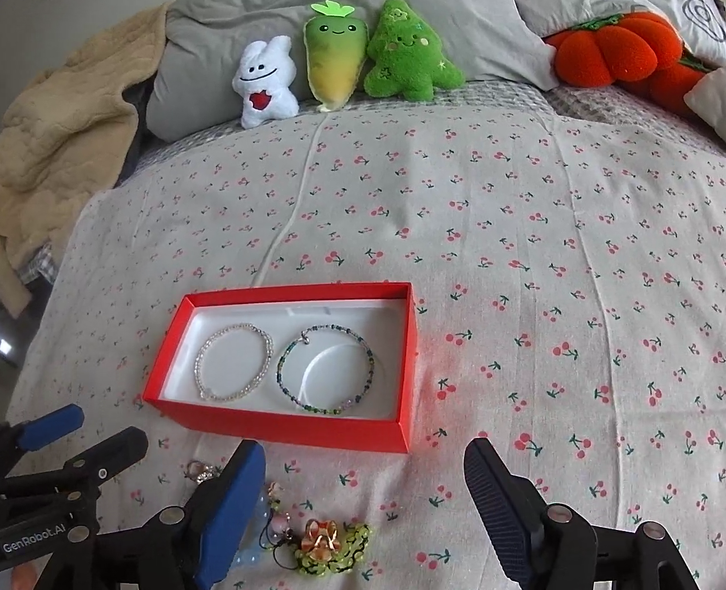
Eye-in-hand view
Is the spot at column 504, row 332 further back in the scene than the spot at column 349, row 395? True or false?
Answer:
True
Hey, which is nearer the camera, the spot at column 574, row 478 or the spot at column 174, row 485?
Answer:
Of the spot at column 574, row 478 and the spot at column 174, row 485, nearest the camera position is the spot at column 574, row 478.
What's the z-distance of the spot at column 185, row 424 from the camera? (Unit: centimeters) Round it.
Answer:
The spot at column 185, row 424 sits 23 cm from the camera.
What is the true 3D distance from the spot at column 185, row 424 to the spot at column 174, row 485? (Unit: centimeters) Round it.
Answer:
The segment joining the spot at column 185, row 424 and the spot at column 174, row 485 has a length of 5 cm.
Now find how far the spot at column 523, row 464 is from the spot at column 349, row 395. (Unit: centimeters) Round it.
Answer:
The real-world distance between the spot at column 349, row 395 and the spot at column 523, row 464 is approximately 11 cm.
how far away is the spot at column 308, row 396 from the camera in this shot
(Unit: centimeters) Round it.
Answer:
As far as I can tell, the spot at column 308, row 396 is 21 cm from the camera.
